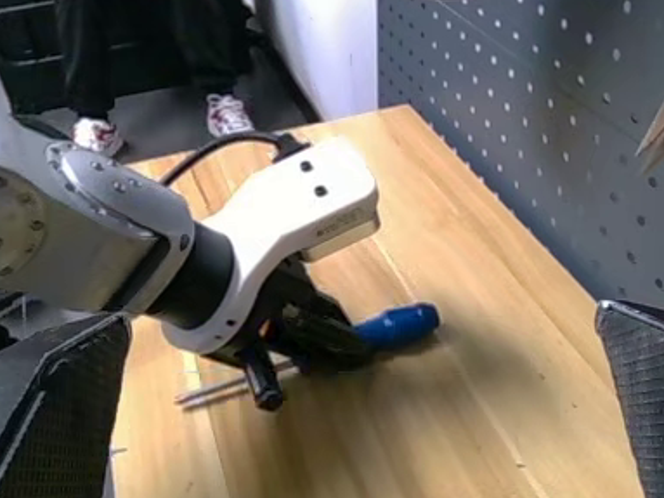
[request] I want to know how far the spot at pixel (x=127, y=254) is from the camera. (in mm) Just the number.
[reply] 270
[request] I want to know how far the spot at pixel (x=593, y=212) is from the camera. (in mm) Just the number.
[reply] 436
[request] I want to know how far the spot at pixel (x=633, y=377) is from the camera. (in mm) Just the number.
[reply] 94
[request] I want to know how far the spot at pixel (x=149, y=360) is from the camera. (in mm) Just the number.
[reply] 400
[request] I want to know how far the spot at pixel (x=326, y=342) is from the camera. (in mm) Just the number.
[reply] 364
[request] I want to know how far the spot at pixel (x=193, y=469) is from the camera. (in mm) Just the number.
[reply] 339
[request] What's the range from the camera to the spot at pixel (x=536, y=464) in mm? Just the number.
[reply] 330
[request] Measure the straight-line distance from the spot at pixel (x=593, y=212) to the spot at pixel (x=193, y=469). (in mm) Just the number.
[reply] 287
